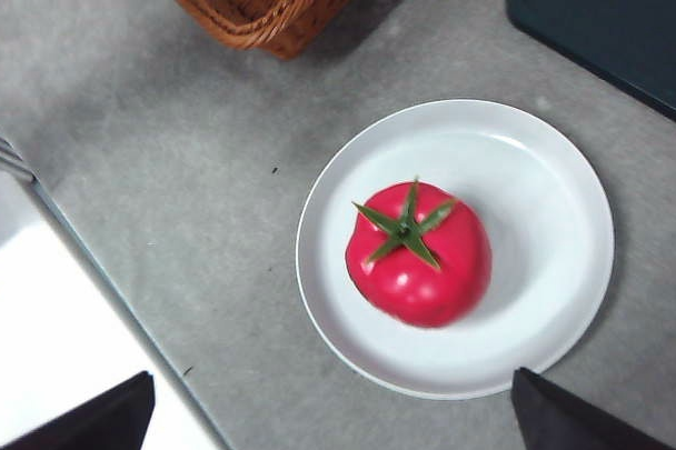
the basket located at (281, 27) forward offset from fingertips along the approach axis (mm) = 265
up-down alignment to the basket, tool frame (mm) = 99 up
fingertips → the tomato (mm) = 143
L/R of the basket w.r.t. gripper = left
